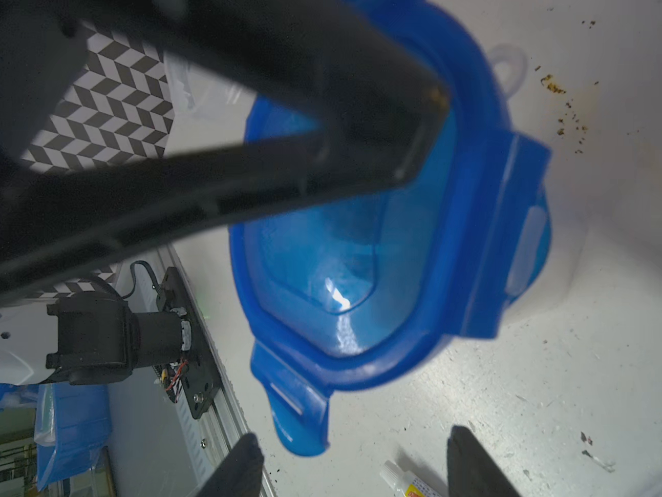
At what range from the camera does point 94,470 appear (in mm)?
658

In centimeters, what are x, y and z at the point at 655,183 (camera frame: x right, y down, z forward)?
(14.3, -2.7, 15.0)

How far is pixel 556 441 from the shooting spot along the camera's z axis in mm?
166

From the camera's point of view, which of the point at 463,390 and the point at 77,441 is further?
the point at 77,441

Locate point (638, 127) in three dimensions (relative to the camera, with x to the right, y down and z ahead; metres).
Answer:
(0.140, -0.052, 0.156)

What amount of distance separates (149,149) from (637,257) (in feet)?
2.15

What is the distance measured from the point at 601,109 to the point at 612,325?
0.10 meters

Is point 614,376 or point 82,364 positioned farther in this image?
point 82,364

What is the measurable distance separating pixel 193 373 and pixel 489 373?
336mm

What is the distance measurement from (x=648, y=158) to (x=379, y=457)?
0.22m

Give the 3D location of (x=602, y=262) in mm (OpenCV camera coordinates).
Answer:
(128, 6, 160)

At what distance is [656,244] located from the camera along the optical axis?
5.83 inches

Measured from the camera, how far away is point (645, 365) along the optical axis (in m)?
0.15

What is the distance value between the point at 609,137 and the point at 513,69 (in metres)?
0.06

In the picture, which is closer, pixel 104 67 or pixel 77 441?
pixel 104 67

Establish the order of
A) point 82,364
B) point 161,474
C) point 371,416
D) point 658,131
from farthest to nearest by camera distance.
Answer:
1. point 161,474
2. point 82,364
3. point 371,416
4. point 658,131

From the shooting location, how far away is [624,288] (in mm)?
154

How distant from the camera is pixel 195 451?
0.40 m

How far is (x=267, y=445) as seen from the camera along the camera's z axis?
312 millimetres

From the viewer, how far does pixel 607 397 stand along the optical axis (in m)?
0.15

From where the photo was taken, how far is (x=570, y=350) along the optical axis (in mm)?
165

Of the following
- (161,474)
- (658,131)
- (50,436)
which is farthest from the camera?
(50,436)
